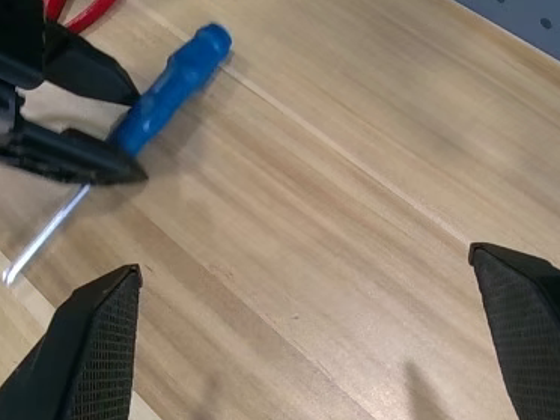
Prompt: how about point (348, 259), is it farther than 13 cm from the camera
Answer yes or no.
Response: Yes.

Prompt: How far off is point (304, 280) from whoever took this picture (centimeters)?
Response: ~28.6 cm.

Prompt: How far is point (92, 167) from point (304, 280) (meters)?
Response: ~0.114 m.

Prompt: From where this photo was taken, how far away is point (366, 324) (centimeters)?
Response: ~27.5 cm.

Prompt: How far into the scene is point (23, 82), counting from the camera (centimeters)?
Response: ~23.9 cm.

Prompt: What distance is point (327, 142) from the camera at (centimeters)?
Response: ~31.3 cm.

